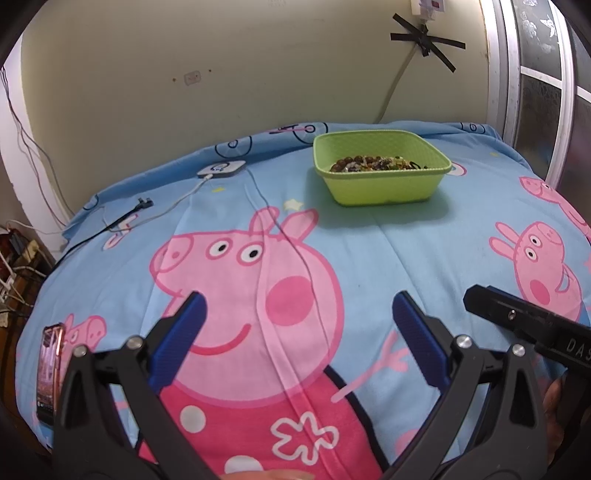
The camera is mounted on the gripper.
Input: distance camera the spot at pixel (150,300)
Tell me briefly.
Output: It's about 20.1 centimetres away.
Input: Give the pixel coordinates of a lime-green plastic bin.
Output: (384,185)
